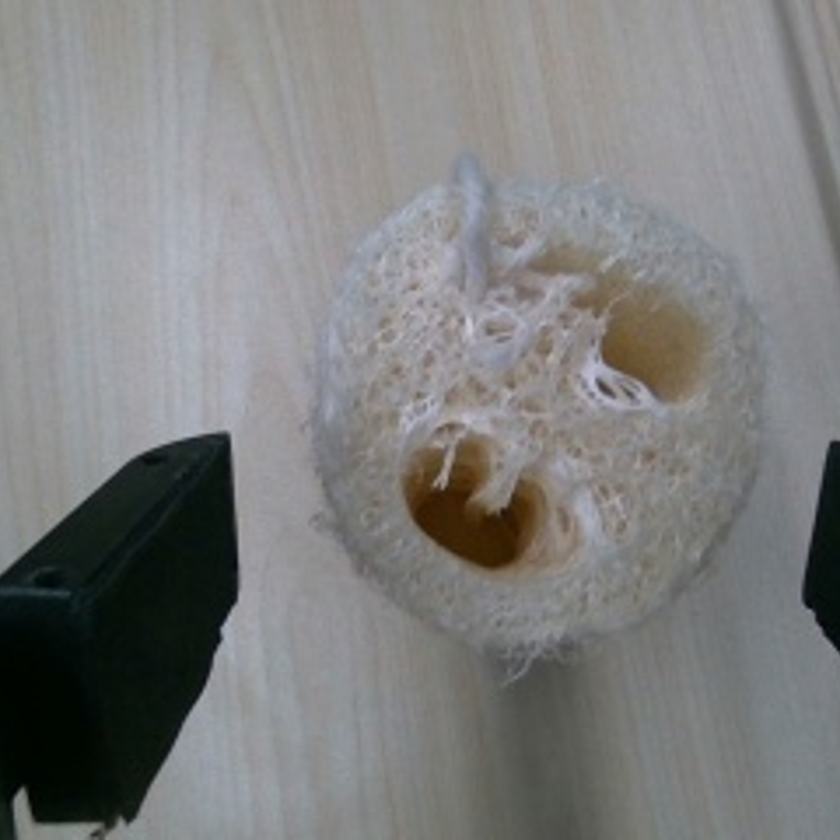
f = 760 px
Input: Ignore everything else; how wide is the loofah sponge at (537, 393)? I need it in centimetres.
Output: about 5.8 cm
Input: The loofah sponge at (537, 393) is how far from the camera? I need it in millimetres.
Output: about 96 mm
